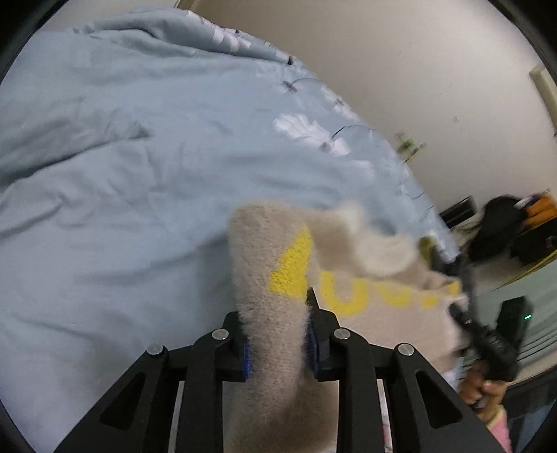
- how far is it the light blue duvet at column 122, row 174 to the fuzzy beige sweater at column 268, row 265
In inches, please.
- Close to 6.5 inches.
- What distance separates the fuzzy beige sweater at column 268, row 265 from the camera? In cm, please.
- 9.5 centimeters or so.
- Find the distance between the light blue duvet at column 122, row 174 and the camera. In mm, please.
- The light blue duvet at column 122, row 174 sits about 152 millimeters away.
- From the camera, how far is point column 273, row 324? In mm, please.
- I'd estimate 81 millimeters.
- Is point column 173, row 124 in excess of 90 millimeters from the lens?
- Yep
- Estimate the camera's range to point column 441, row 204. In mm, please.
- Around 1425 millimeters.
